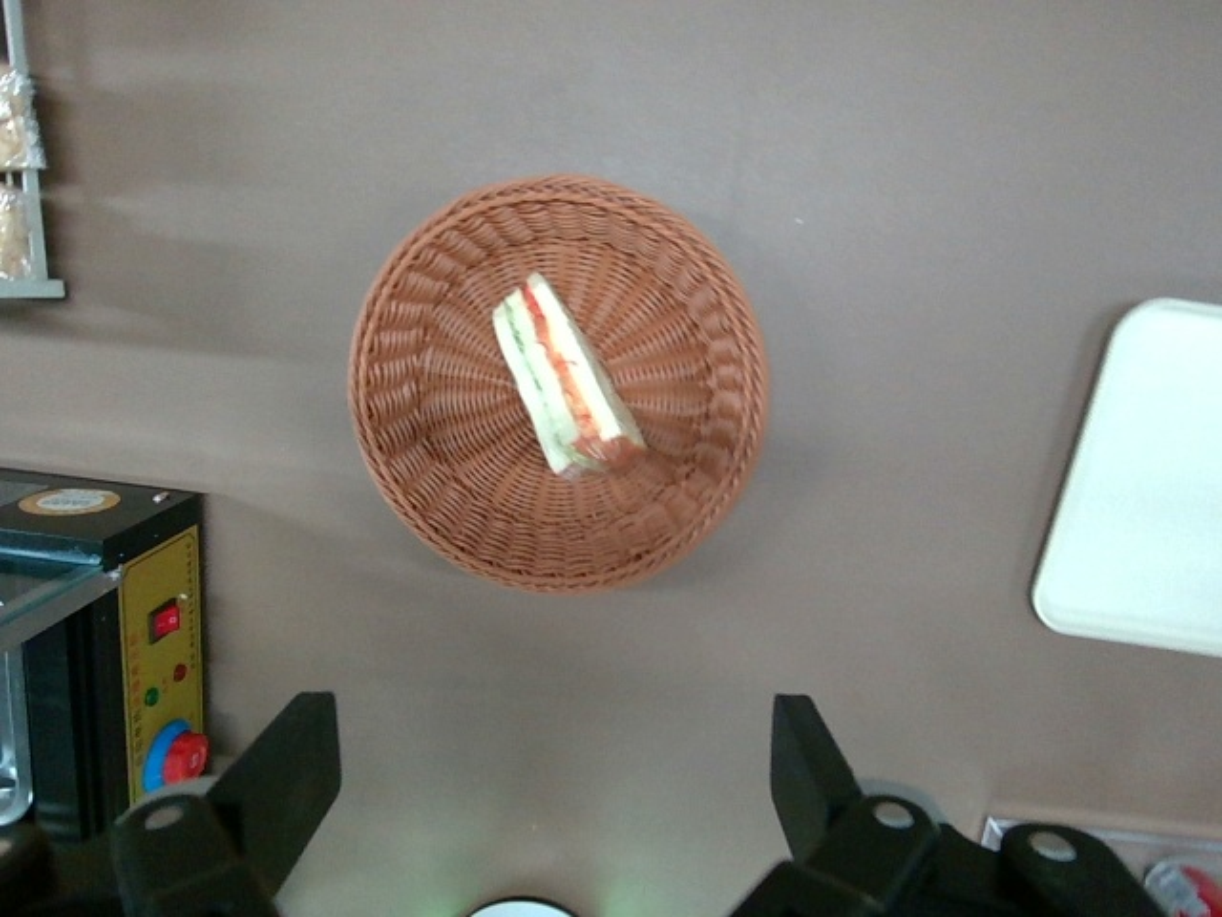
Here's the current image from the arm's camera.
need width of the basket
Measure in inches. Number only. 11.4
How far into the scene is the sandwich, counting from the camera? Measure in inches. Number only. 18.6
